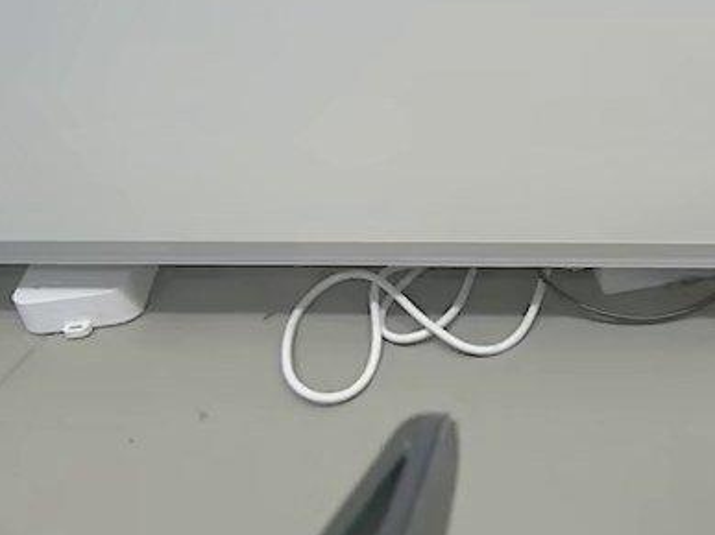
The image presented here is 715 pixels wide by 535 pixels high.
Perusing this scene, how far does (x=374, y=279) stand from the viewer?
77.7 centimetres

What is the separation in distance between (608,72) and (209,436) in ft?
1.221

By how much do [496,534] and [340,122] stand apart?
293mm

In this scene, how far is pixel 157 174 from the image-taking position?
72.6 centimetres

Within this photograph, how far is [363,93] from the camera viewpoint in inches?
24.98

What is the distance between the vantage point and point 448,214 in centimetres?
66.8

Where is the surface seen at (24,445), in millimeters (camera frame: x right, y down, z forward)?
(-229, 130, 724)

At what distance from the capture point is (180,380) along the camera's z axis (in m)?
0.748

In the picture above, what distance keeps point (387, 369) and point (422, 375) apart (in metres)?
0.030

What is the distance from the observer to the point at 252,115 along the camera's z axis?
0.670 m

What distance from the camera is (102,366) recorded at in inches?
30.91

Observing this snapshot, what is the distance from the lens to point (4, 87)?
28.40 inches

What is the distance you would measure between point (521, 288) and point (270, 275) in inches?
8.80

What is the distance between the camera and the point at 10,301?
89.5 cm

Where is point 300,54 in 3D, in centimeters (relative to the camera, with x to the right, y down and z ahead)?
(-3.2, -13.3, 63.2)

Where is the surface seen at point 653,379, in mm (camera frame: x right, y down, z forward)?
(207, 78, 628)

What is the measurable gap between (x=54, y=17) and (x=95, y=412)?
0.890ft
